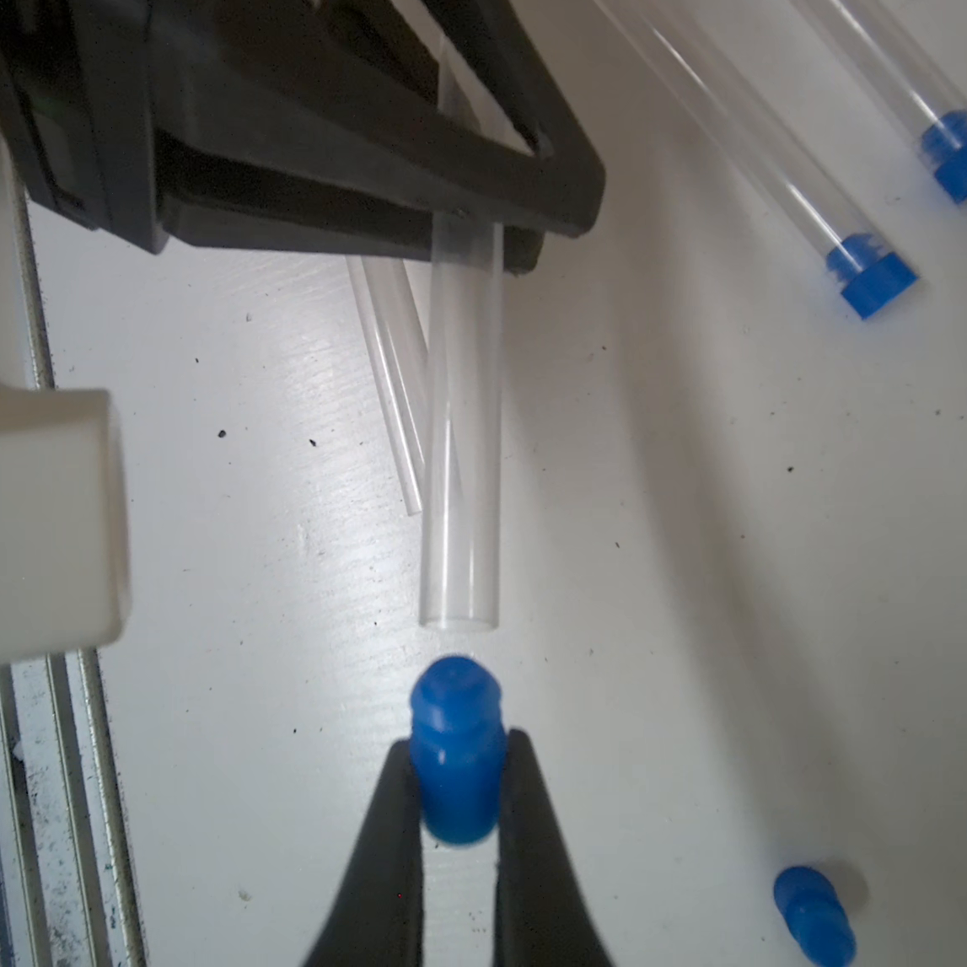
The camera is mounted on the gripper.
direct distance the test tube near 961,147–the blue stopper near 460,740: 19.5 centimetres
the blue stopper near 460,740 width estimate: 1.4 centimetres
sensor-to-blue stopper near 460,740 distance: 8.3 centimetres
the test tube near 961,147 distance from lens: 15.4 centimetres
